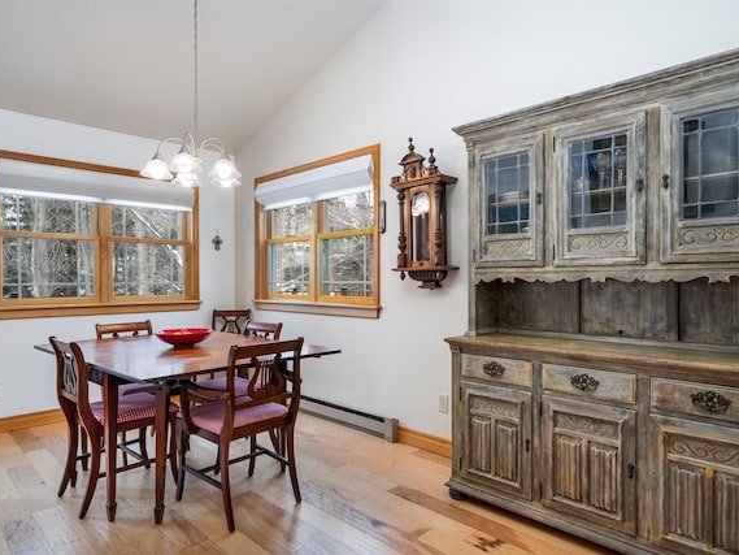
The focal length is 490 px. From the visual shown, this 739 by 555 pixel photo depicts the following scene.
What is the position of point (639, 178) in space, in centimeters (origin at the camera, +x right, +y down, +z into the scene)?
(118, -43, 215)

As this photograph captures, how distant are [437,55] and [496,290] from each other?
169 cm

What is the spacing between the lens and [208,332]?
3.16m

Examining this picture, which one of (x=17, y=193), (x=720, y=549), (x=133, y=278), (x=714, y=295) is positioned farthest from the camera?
(x=133, y=278)

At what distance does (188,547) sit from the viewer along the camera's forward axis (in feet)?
7.26

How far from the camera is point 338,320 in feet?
13.6

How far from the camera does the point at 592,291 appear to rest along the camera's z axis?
8.63 feet

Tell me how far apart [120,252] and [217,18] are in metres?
2.26

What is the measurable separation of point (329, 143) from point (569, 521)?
3231mm

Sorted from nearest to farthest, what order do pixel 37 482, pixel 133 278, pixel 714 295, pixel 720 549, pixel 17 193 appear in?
pixel 720 549, pixel 714 295, pixel 37 482, pixel 17 193, pixel 133 278

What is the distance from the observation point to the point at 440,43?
11.0 ft

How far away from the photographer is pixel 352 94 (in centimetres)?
395

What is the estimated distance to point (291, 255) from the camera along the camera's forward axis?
15.5ft

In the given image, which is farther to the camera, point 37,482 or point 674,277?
point 37,482

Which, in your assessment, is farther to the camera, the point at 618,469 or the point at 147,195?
the point at 147,195

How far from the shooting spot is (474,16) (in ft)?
10.4

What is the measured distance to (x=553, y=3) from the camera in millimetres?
2824

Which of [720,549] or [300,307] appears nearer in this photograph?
[720,549]

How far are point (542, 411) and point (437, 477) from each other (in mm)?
945

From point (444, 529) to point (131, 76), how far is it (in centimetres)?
385

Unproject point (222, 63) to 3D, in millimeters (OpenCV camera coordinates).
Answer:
(-1174, -1712, 3890)

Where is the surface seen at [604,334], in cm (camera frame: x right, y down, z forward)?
(124, 30, 258)

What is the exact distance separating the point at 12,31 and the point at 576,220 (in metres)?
3.71
